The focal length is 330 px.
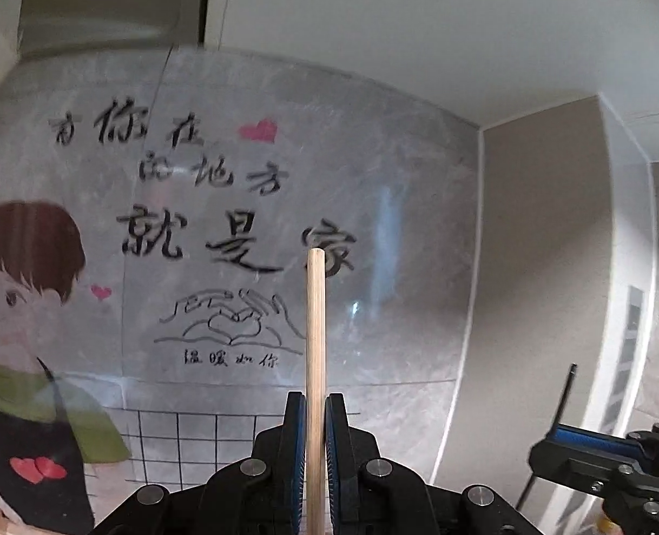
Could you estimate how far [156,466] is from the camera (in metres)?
0.271

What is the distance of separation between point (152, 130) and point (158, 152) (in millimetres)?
26

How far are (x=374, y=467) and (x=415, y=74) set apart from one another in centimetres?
37.5

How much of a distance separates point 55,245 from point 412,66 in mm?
400

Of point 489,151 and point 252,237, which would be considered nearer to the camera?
point 252,237

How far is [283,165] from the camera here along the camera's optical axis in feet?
1.040

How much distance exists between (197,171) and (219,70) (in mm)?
117

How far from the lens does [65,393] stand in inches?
9.39

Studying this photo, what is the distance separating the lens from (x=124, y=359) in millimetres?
265

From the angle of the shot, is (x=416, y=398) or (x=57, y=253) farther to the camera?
(x=416, y=398)

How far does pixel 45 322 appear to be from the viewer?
0.766 ft

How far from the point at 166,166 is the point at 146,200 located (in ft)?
0.121

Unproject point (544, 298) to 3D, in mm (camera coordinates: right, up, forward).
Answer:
(230, -26, 304)

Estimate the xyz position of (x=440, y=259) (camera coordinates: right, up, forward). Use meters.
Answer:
(0.133, 0.011, 0.387)

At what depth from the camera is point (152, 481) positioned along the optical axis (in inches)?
10.59

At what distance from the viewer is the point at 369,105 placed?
0.349 metres

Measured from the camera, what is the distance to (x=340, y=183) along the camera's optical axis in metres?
0.338

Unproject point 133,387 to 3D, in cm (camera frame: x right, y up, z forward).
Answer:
(-19.0, -11.1, 26.7)

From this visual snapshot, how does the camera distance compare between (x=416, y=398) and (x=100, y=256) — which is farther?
(x=416, y=398)

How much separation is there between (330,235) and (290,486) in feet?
0.924

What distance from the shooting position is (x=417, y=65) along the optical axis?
30.1 centimetres

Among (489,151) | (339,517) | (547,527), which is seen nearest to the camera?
(339,517)

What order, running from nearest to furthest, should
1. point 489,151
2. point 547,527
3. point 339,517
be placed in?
point 339,517 → point 547,527 → point 489,151
